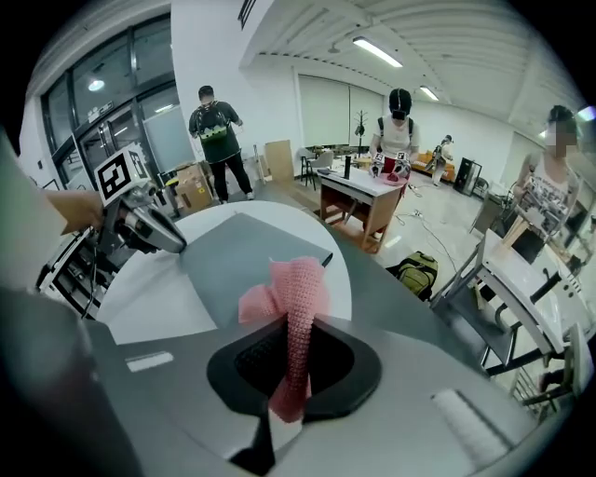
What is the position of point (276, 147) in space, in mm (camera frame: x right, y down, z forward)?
(-476, -2114, 2795)

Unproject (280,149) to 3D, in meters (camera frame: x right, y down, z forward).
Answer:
(-0.379, -2.113, 2.870)

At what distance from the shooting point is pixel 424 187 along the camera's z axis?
9.151 ft

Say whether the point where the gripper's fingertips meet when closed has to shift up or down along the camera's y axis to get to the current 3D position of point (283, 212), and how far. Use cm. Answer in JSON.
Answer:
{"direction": "up", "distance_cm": 11.6}

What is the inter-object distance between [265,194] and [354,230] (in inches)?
59.17

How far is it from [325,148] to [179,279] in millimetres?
4256

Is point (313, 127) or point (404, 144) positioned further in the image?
point (313, 127)

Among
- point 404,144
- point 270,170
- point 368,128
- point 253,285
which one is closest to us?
point 253,285

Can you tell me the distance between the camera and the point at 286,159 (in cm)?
307.4

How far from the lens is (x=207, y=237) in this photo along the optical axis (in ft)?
0.784

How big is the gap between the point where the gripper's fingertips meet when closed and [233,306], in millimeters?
73

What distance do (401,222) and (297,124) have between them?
3.067 metres

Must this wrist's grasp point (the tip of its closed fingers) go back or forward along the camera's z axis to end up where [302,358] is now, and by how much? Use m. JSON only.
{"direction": "back", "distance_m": 0.024}

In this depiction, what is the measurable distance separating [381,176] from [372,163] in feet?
0.416

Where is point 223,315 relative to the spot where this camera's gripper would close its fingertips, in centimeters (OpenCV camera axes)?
(-7.2, 2.7, 2.5)

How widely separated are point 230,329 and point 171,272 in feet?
0.666

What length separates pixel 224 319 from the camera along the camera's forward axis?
0.129 m

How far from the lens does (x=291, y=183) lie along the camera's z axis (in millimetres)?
2879

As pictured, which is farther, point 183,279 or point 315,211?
point 315,211

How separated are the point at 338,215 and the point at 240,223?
194.8cm

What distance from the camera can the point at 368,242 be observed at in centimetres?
139.3

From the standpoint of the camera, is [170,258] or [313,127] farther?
[313,127]

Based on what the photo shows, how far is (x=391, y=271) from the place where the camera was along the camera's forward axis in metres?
1.091

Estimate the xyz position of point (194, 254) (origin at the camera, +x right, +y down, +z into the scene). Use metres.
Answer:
(-0.176, 0.022, 0.207)

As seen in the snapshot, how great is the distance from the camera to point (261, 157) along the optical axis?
279.1 cm

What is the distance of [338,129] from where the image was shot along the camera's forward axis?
10.911ft

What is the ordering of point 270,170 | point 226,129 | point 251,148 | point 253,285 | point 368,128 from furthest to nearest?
point 368,128, point 270,170, point 251,148, point 226,129, point 253,285
